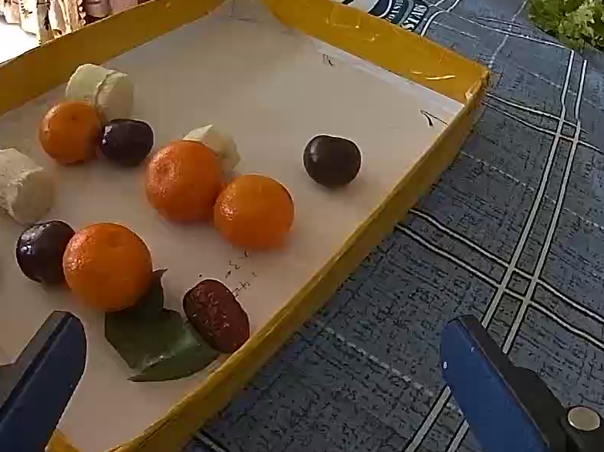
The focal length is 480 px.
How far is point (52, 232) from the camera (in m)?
0.188
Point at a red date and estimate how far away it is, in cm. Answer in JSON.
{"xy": [215, 315], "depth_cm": 17.3}
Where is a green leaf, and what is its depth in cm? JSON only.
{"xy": [157, 339], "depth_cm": 17.2}
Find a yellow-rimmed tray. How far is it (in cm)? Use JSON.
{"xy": [370, 24], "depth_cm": 32.2}
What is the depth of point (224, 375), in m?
0.135
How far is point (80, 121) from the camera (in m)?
0.240
